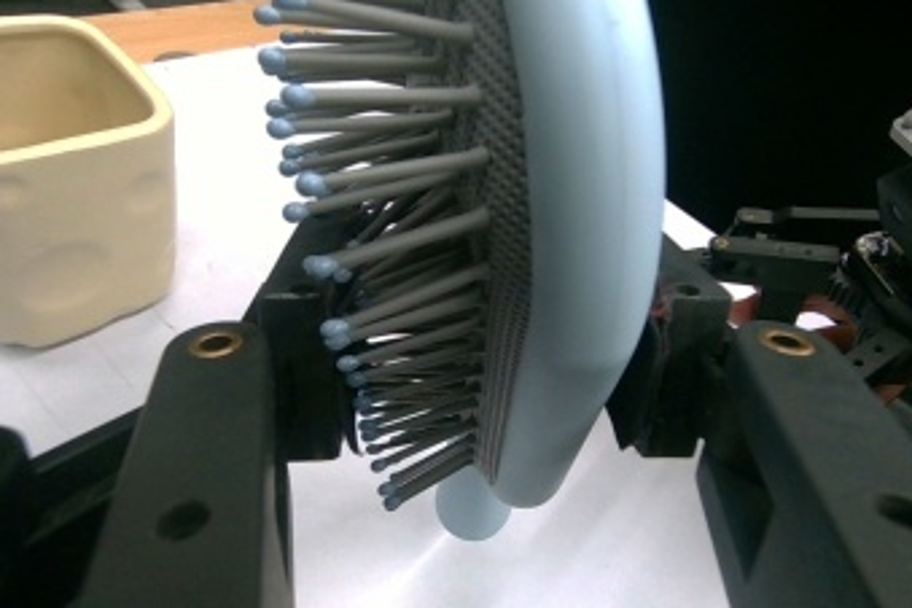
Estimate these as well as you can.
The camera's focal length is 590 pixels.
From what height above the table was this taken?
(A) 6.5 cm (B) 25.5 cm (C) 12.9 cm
(B) 25.5 cm
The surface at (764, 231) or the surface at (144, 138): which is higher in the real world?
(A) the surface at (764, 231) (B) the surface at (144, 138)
(A) the surface at (764, 231)
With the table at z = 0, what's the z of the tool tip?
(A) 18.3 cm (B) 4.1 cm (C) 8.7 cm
(A) 18.3 cm
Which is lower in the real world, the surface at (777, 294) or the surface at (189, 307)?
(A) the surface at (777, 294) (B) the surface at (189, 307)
(B) the surface at (189, 307)
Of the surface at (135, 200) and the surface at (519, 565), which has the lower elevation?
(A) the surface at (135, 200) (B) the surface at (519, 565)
(B) the surface at (519, 565)
